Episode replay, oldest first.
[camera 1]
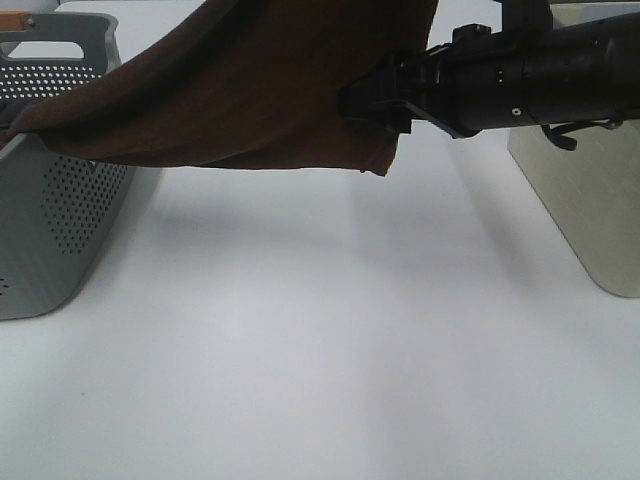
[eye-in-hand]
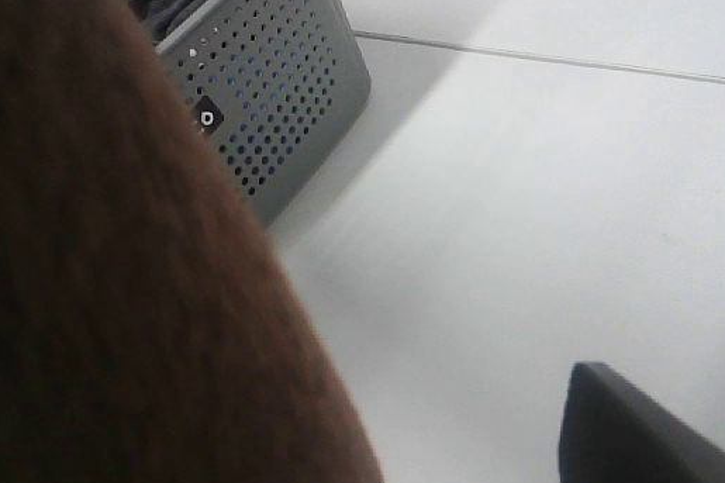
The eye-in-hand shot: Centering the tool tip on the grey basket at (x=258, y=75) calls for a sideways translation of 56 millimetres to the left.
